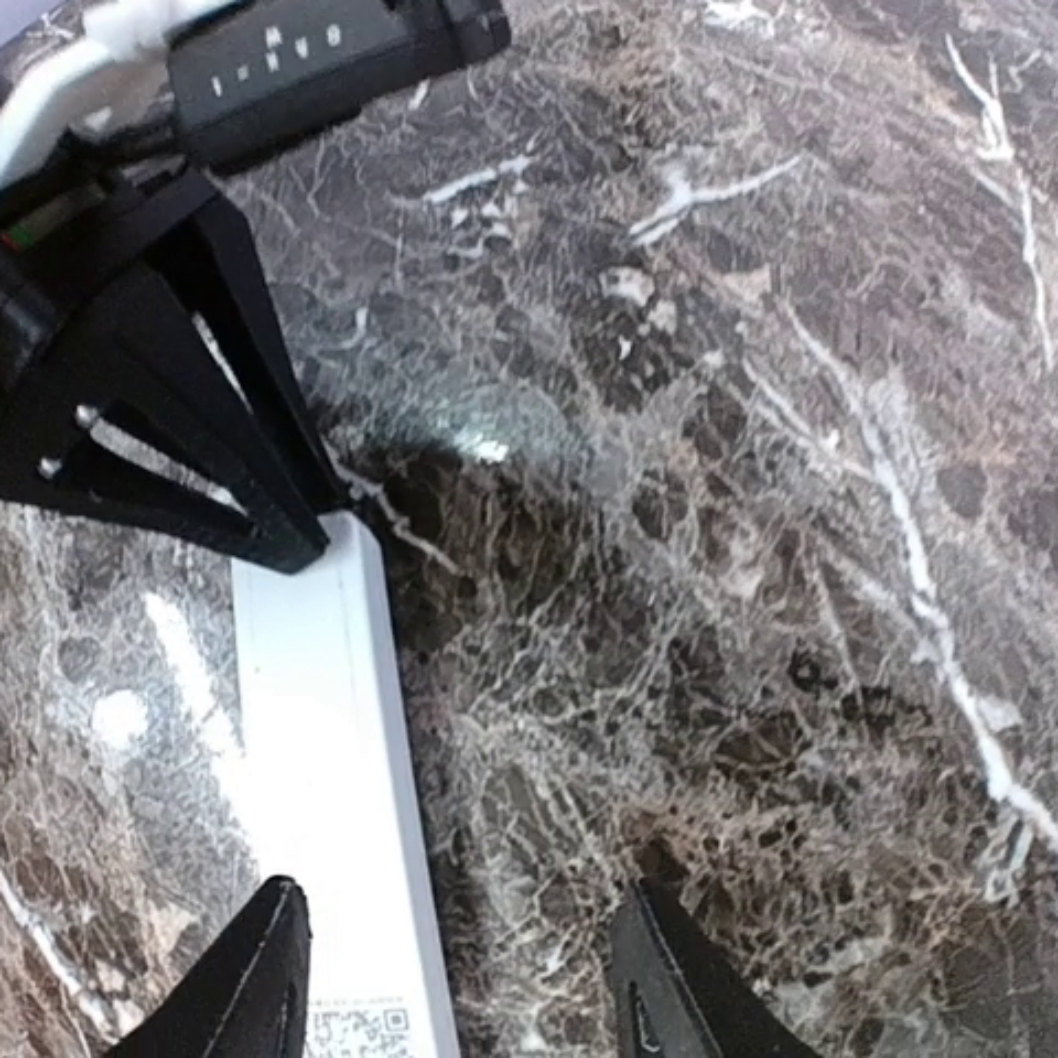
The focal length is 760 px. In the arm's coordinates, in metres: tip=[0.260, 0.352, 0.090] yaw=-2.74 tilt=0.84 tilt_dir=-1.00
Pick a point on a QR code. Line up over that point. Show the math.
QR code: pixel (362, 1030)
Where the gripper would land: (528, 872)
Gap right in the image ≈ -0.035 m
Gap up in the image ≈ -0.035 m
Image right, in the arm's axes = (cos(yaw), sin(yaw)) = (cos(-2.74), sin(-2.74)) = (-0.920, -0.391)
Image up, in the arm's axes = (-sin(yaw), cos(yaw)) = (0.391, -0.920)
Move = gap right · image right + gap up · image up = -0.035 · (-0.920, -0.391) + (-0.035) · (0.391, -0.920) = (0.019, 0.046) m
New position = tip + move = (0.260, 0.352) + (0.019, 0.046) = (0.279, 0.398) m
Distance to move = √(0.019² + 0.046²) = 0.050 m
Lined up before moving (within 0.02 m)? 0.050 ≥ 0.02, so no
